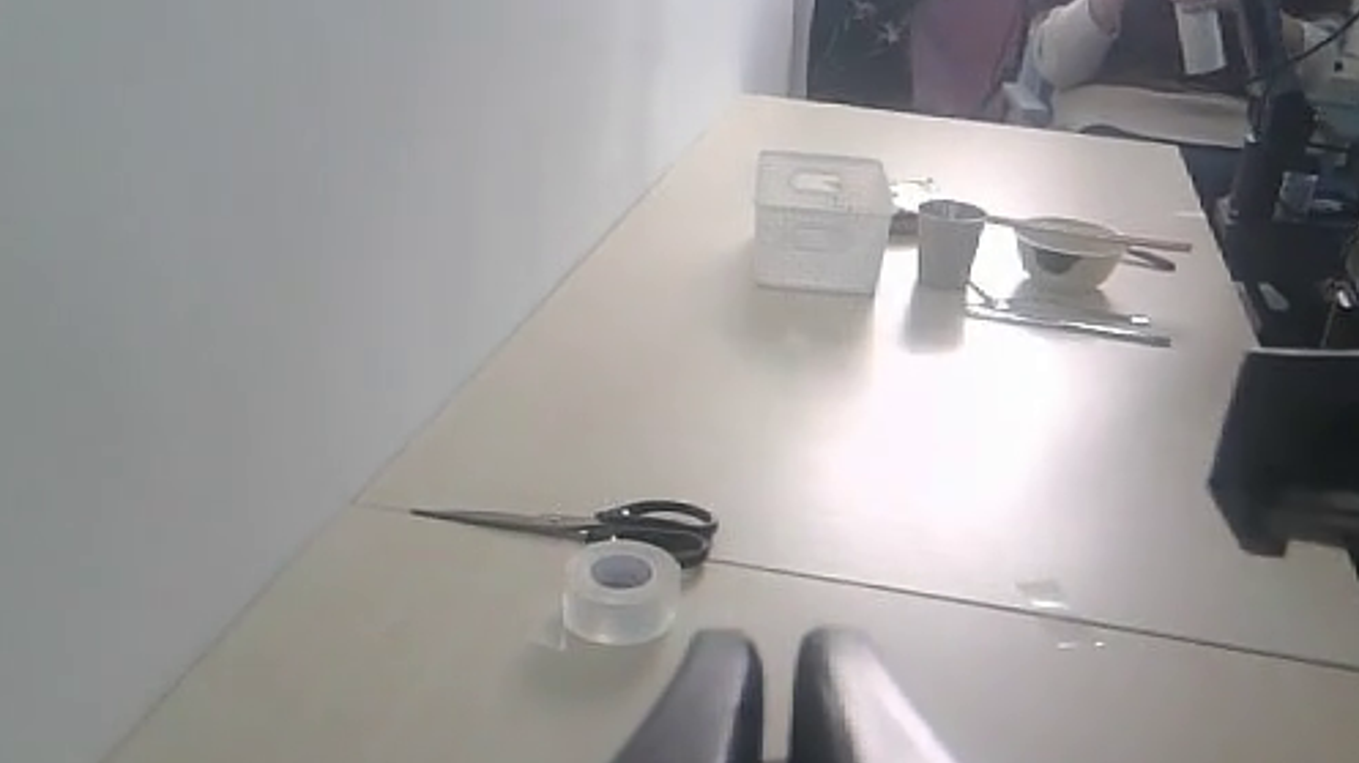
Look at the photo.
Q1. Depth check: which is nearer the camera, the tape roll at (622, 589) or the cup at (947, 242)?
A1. tape roll

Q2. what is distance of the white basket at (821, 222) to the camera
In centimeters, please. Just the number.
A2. 125

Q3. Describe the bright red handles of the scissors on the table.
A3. The scissors' handles are black, not red.

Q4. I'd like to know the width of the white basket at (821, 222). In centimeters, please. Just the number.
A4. 12

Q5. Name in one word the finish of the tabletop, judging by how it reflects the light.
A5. Glossy

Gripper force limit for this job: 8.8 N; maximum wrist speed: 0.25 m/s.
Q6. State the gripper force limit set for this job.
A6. The gripper force limit is 8.8 N.

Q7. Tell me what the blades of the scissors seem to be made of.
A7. Metal

